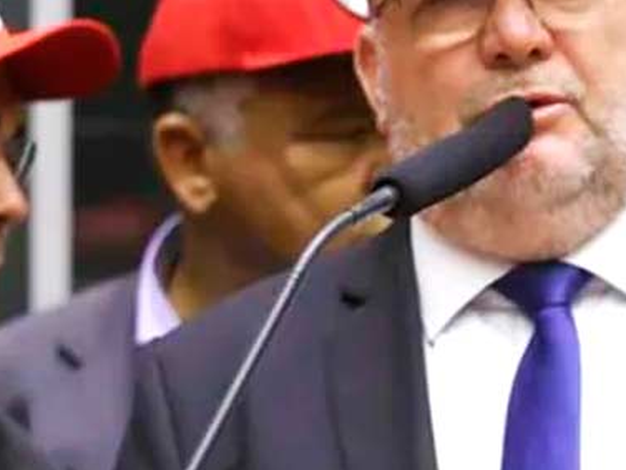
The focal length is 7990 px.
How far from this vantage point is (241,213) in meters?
11.2

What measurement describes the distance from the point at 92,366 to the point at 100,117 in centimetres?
432

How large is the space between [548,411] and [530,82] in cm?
37

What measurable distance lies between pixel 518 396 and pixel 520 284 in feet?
0.58

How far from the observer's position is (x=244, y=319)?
778cm

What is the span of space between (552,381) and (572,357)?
37mm

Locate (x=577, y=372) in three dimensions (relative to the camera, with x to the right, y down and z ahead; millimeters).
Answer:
(249, 130, 7522)

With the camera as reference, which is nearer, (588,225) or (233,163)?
(588,225)

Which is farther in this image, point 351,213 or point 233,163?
point 233,163

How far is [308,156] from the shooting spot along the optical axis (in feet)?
36.5

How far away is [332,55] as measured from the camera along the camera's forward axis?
11157 mm

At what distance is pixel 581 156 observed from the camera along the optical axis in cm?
761

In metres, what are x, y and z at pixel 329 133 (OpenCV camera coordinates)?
(0.02, -0.14, 11.16)

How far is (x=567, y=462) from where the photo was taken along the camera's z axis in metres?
7.41

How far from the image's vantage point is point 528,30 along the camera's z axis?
7.65 meters

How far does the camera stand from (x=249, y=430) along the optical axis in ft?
25.1

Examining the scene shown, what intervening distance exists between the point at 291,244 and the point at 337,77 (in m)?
0.25

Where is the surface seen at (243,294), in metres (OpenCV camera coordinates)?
(-0.07, 0.06, 7.97)

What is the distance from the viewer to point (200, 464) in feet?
22.0

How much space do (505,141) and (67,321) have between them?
422 centimetres
